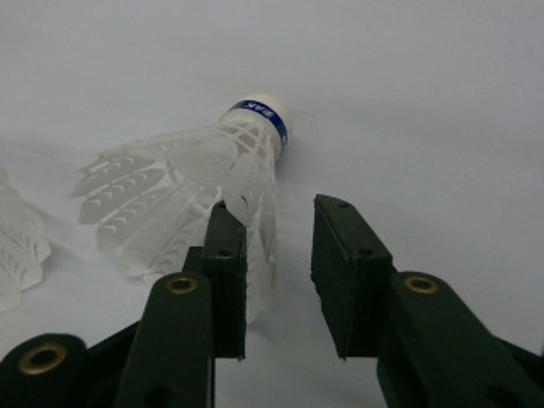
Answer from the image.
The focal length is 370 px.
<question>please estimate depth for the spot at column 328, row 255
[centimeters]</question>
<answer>8.7</answer>
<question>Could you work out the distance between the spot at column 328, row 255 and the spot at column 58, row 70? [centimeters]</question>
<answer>18.0</answer>
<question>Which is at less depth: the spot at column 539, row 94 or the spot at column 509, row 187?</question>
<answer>spot at column 509, row 187</answer>
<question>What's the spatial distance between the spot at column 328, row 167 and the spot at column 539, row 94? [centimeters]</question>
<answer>9.4</answer>
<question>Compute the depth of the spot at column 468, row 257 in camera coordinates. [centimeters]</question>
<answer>12.5</answer>
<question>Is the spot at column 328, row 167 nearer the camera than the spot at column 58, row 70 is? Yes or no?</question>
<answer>yes</answer>
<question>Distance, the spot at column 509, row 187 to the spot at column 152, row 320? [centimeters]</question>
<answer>13.3</answer>
